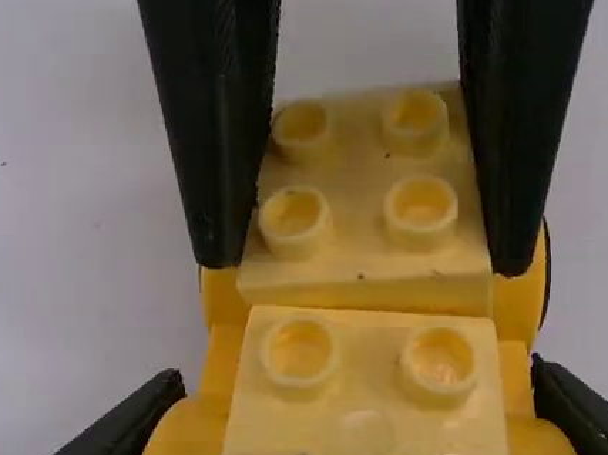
<question>I'd like the distance from the camera to the yellow block located at (x=368, y=424). (Unit: inches) Number only.</question>
<answer>2.4</answer>
